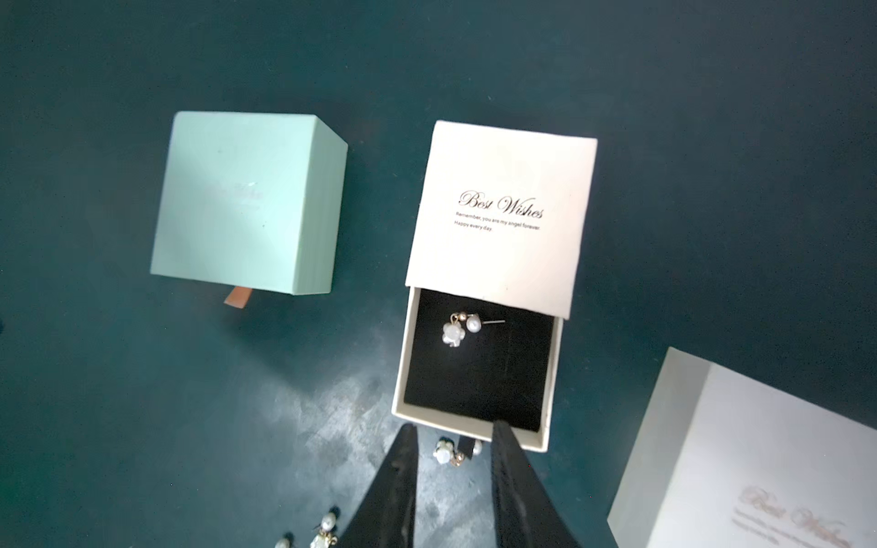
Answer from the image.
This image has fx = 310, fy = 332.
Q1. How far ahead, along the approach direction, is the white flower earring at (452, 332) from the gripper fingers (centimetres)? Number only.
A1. 7.0

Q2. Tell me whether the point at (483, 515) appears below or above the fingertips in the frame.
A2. below

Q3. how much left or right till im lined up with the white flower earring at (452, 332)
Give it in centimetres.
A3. right 0.5

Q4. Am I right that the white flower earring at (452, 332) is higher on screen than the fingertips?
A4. yes

